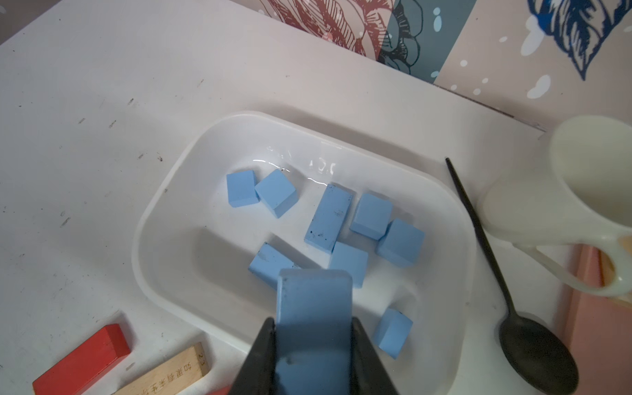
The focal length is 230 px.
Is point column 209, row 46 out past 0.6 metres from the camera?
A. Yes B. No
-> B
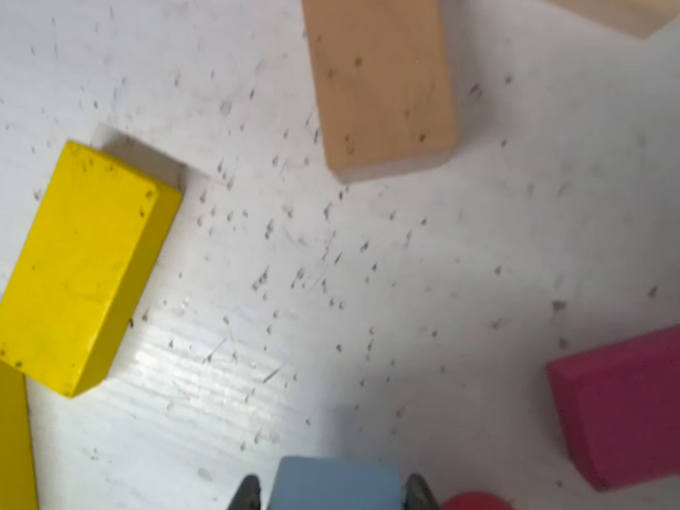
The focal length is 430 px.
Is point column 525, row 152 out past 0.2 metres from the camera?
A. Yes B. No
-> B
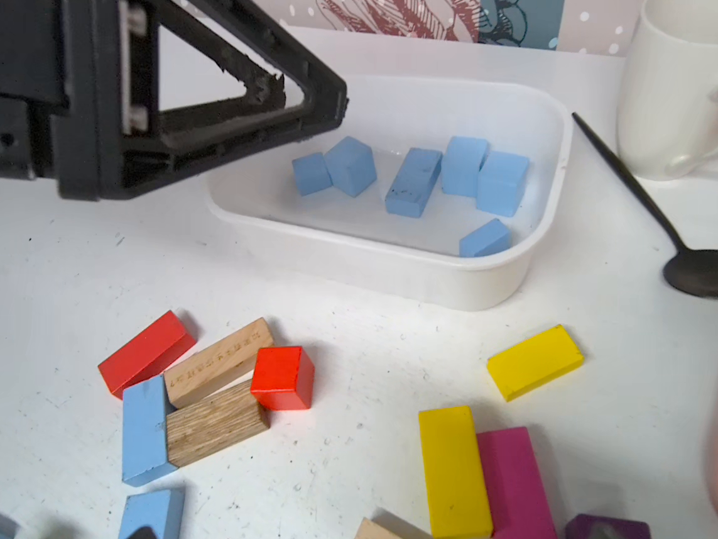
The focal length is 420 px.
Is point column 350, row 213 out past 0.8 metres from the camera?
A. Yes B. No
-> B
